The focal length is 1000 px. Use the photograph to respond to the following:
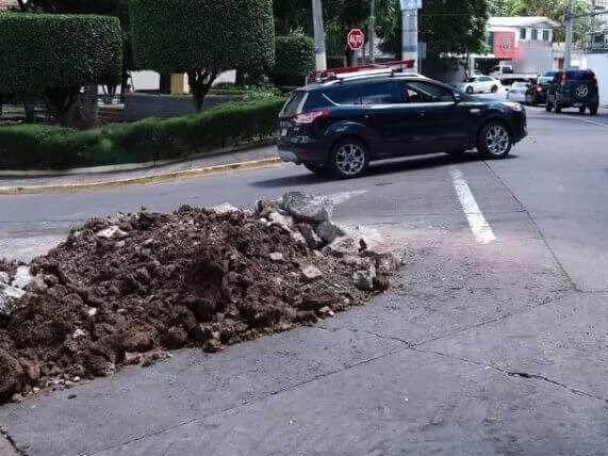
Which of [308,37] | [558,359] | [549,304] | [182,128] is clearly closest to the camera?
[558,359]

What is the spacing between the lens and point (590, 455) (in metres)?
5.33

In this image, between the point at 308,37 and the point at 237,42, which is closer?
the point at 237,42

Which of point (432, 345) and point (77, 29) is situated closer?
point (432, 345)

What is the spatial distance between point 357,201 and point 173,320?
7.50 metres

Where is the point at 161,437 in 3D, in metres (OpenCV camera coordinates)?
(-0.86, 1.26, 5.97)

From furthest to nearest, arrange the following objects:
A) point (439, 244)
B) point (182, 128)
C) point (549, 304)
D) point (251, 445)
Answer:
point (182, 128)
point (439, 244)
point (549, 304)
point (251, 445)

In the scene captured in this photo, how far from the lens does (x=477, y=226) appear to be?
40.2 feet

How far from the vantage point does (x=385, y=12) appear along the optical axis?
154ft

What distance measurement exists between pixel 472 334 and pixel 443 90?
1122 cm

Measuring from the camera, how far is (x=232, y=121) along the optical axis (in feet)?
77.7

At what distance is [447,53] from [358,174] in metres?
58.7

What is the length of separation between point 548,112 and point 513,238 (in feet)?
102

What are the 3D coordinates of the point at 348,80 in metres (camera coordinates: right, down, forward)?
(0.78, -2.59, 17.89)

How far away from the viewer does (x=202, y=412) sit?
6.36m

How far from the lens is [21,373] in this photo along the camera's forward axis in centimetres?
698

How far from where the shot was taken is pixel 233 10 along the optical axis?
2600 centimetres

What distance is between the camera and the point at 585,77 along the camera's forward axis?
3990 cm

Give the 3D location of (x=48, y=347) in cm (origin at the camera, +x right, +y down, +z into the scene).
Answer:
(-193, 91, 747)

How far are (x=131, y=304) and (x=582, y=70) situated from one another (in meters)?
35.2

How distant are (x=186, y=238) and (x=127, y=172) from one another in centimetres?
1416

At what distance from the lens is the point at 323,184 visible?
56.6 ft

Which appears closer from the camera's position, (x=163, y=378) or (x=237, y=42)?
(x=163, y=378)
